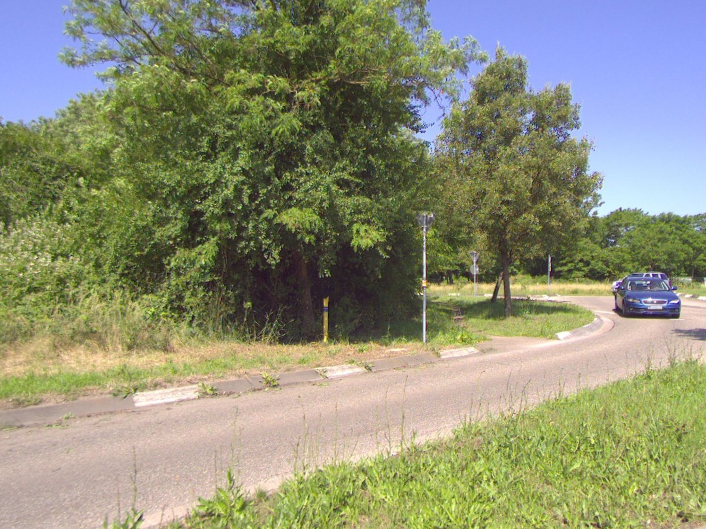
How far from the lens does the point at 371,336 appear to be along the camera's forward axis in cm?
1237

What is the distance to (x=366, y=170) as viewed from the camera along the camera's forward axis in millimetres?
11931

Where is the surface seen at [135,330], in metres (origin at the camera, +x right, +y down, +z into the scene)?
(-3.99, 1.16, 9.45)

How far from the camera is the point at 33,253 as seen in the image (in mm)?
13054

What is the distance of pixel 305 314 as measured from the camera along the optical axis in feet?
44.1

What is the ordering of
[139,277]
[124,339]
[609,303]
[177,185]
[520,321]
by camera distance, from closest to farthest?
1. [124,339]
2. [177,185]
3. [139,277]
4. [520,321]
5. [609,303]

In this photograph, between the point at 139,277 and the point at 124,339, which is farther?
the point at 139,277

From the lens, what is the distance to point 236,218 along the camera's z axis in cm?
1032

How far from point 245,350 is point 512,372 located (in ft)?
15.3

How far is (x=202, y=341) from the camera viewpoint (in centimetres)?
1059

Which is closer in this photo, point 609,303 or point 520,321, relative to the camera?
point 520,321

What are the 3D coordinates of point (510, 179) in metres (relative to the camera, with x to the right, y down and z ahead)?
(4.90, -2.57, 16.60)

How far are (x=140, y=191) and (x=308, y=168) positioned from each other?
6.94 meters

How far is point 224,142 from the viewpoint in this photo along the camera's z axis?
10.4 m

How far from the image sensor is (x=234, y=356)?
8923 mm

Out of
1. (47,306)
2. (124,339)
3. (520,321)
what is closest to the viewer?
(124,339)

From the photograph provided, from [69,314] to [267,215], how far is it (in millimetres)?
4082

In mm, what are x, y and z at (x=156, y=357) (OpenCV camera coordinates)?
(-3334, 1510, 8730)

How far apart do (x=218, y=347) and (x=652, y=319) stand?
14.1 meters

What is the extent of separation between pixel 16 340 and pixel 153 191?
477 centimetres

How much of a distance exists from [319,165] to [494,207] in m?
6.93

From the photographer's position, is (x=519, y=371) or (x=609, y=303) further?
(x=609, y=303)

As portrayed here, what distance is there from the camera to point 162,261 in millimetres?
11636
